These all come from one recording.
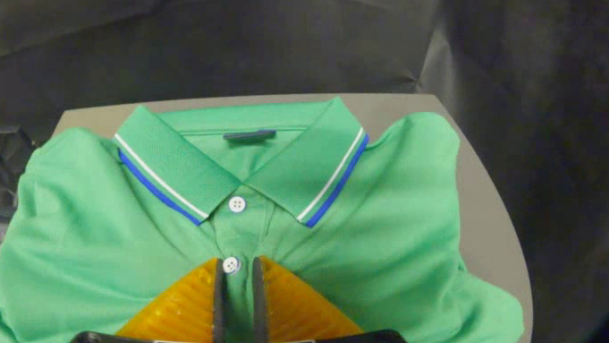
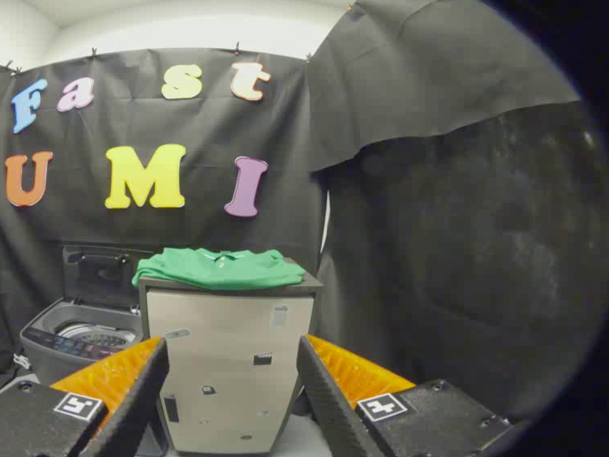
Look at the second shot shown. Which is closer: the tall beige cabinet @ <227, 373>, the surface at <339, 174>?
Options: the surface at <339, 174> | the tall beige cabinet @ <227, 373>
the tall beige cabinet @ <227, 373>
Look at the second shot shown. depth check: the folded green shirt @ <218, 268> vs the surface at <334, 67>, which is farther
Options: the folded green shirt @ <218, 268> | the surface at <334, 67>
the surface at <334, 67>
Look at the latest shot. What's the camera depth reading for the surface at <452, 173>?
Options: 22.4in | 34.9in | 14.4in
22.4in
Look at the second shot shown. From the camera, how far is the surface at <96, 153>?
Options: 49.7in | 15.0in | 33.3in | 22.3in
33.3in
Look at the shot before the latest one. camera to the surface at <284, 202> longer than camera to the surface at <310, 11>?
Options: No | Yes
No
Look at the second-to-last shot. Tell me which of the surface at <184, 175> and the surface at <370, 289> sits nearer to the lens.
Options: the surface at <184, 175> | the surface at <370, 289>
the surface at <370, 289>
